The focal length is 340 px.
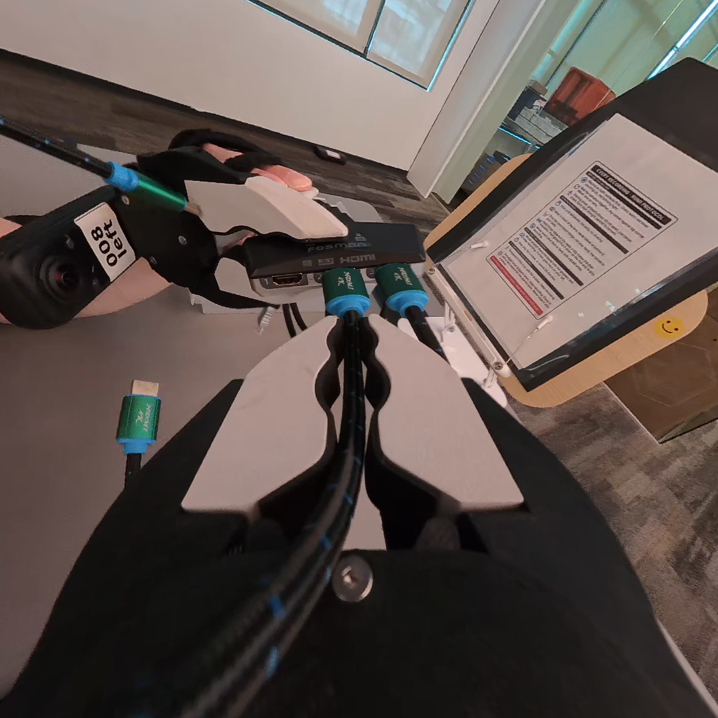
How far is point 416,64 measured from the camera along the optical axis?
2770 mm

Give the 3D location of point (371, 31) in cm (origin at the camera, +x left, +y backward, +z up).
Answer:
(-9.6, -246.0, 250.0)

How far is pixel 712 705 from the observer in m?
0.460

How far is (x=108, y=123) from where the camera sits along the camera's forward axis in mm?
1888

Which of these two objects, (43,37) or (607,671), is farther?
(43,37)

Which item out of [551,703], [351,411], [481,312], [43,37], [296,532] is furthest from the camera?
[43,37]

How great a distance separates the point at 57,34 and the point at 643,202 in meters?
2.999

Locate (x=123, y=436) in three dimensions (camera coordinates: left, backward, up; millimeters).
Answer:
(134, -196, -43)

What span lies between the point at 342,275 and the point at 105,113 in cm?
272.1

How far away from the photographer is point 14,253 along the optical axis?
153mm

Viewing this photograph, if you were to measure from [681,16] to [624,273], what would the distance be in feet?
18.201

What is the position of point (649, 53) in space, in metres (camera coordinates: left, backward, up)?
(-3.224, -3.625, 3.410)

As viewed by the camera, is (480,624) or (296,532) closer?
(480,624)

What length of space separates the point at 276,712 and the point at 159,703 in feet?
0.045

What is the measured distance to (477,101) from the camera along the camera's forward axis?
9.259 feet

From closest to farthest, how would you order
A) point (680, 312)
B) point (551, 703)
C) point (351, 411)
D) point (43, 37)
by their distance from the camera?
point (551, 703)
point (351, 411)
point (680, 312)
point (43, 37)

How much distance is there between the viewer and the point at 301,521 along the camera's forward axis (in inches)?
2.97

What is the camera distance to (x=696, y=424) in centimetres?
218.9

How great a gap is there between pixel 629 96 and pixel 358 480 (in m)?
0.651

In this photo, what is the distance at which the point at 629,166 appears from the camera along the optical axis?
41.0 cm

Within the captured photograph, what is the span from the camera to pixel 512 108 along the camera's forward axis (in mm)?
3042

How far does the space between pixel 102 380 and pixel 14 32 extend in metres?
2.791
